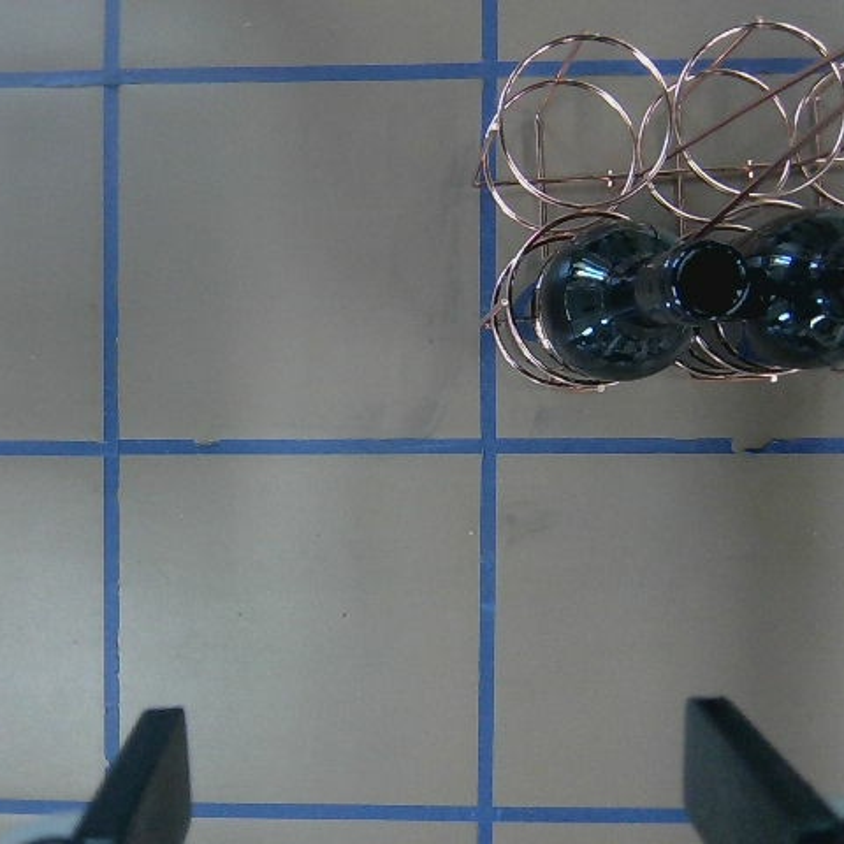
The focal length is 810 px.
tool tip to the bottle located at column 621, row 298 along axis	17.5 cm
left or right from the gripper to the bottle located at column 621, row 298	right
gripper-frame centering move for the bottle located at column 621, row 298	right 8.8 cm; up 9.3 cm
